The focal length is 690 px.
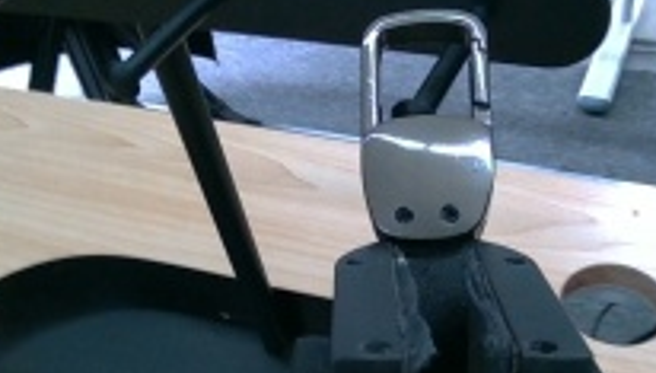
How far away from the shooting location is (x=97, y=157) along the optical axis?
45.9 cm

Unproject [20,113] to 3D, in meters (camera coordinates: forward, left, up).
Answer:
(0.516, 0.218, 0.051)

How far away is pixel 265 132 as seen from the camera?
45.3 centimetres

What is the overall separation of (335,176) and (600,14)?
272 mm

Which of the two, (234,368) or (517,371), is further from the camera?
(234,368)

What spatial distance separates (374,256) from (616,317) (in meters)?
0.254

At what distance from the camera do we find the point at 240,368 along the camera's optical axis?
31.0 cm

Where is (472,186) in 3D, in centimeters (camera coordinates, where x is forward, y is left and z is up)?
(10.7, -2.3, 0.0)

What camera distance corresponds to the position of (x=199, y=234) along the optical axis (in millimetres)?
389

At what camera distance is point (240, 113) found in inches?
65.45

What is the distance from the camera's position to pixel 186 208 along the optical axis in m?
0.408

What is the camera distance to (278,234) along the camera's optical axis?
0.380 m

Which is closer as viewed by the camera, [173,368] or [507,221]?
[173,368]

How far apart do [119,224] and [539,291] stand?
1.143 feet

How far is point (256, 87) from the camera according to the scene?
1746 mm

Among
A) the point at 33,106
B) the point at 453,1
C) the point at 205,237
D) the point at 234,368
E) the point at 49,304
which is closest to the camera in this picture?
the point at 453,1

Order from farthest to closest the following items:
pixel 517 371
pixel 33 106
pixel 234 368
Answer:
pixel 33 106 > pixel 234 368 > pixel 517 371

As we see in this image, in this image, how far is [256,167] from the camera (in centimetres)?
42.8

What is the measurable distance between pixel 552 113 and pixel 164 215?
4.102ft

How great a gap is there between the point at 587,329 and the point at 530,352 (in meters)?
0.262

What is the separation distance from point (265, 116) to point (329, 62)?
9.99 inches

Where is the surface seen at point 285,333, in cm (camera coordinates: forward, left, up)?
(30.8, 1.9, -6.6)

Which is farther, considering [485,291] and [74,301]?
[74,301]
